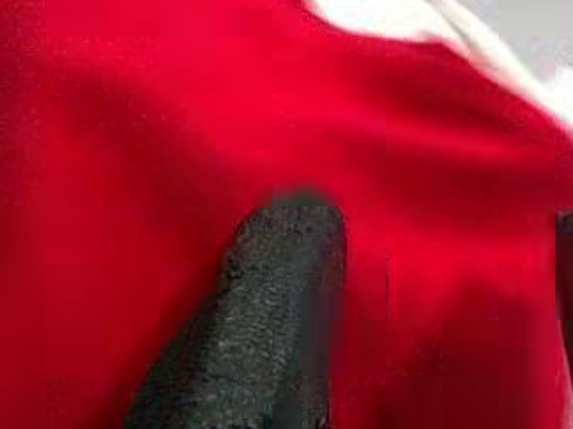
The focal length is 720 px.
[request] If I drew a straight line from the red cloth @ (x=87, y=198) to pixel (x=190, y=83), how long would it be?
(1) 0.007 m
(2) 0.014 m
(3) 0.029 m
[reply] (3)
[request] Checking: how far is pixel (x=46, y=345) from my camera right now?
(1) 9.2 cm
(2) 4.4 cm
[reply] (1)
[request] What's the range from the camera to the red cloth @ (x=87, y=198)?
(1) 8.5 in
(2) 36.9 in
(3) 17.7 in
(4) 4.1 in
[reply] (4)
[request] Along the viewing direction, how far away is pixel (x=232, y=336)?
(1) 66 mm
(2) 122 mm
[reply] (1)
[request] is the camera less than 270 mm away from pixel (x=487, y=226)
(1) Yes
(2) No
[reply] (1)
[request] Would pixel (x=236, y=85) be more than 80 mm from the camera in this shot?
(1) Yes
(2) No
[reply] (1)
